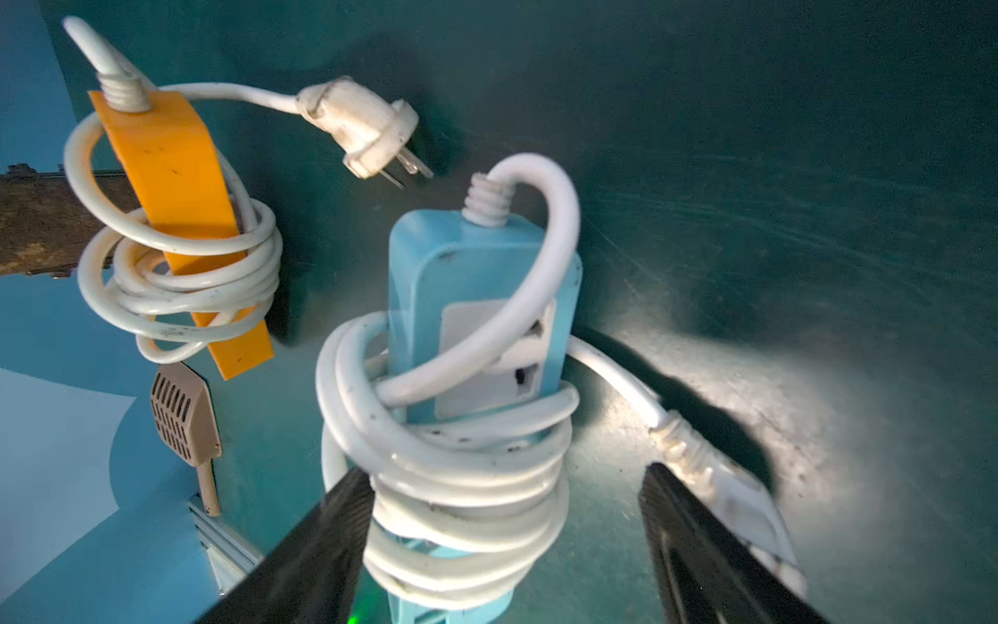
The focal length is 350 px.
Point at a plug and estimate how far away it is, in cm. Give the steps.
Pixel: (372, 126)
Edge pixels: (345, 152), (404, 101)
Apparent size = sqrt((404 - 345)^2 + (152 - 101)^2) = 78 px
Actual size: about 2.9 cm
Distance from the camera = focal length * actual size / apparent size = 350 * 2.9 / 78 = 13.0 cm
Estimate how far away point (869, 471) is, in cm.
10.5
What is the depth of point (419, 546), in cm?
10.4
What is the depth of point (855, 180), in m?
0.090
